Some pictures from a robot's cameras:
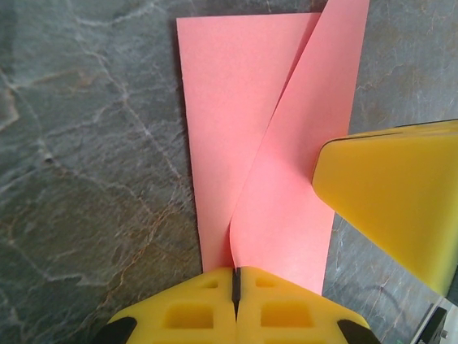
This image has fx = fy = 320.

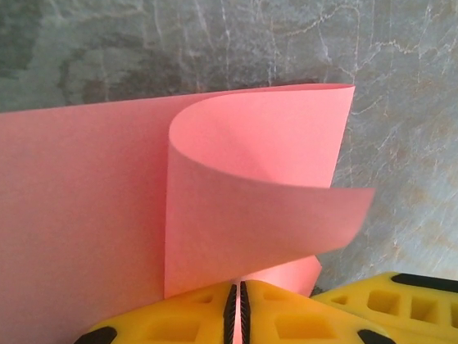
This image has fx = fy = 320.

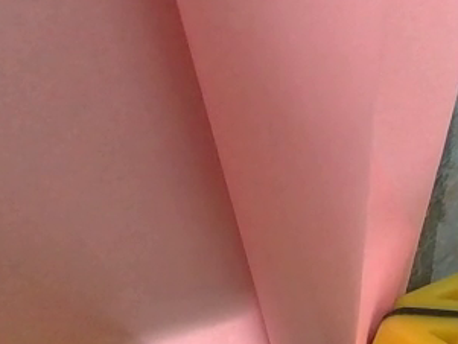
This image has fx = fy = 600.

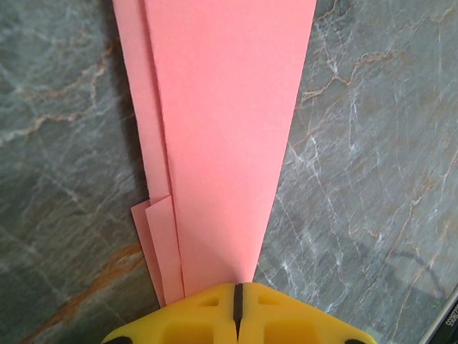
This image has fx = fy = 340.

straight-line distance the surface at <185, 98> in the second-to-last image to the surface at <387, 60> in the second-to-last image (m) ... 0.039
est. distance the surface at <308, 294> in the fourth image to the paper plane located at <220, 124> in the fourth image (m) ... 0.082
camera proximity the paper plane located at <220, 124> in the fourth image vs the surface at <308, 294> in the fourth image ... paper plane located at <220, 124> in the fourth image
